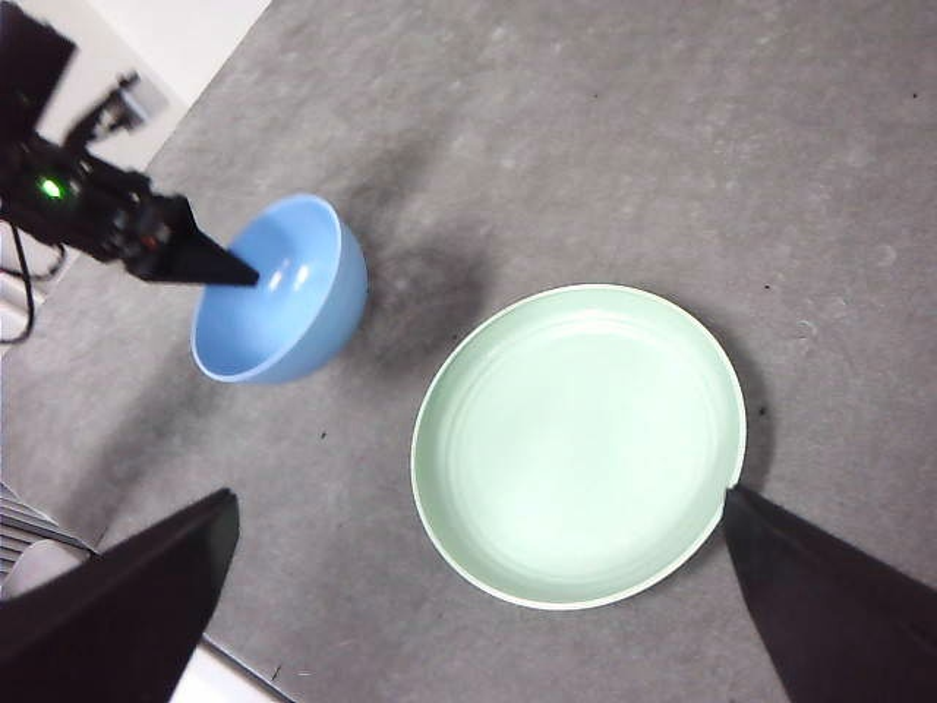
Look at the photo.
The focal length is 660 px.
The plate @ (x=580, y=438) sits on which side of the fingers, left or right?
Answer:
right
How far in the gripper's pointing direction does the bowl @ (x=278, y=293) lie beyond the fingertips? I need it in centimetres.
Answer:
38.2cm
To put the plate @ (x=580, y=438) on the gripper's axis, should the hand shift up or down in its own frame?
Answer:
down
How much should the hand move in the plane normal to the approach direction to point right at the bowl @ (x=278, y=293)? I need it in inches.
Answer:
6.1in left, 2.8in down
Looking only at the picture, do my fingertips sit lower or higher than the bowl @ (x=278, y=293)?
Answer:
lower
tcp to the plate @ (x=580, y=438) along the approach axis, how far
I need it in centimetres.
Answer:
24.6cm
